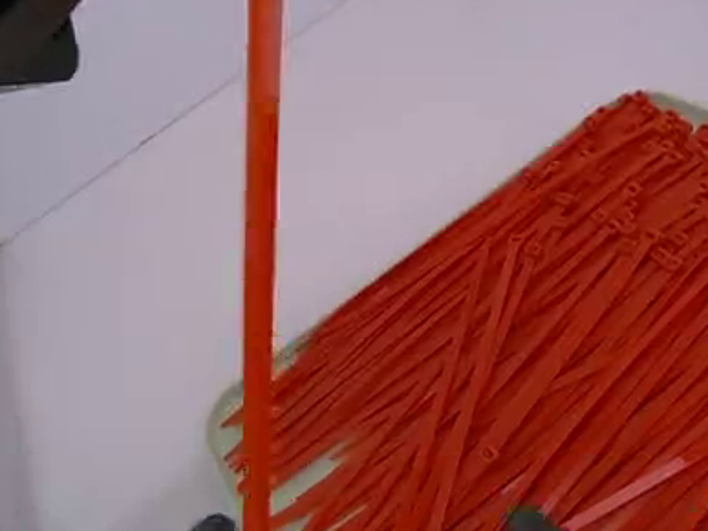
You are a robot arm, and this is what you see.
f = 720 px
Distance from camera: which is greater, point (97, 303) or point (514, 308)? point (97, 303)
Pick the nearer of point (33, 129) and point (138, 325). point (138, 325)
What's the depth of point (483, 493) in this frame? A rough figure will do. 34 centimetres
What depth would a depth sensor at the camera report for point (187, 151)? A rough figure will do. 72 centimetres
quick q: point (643, 502) under 43 centimetres from the cam? yes
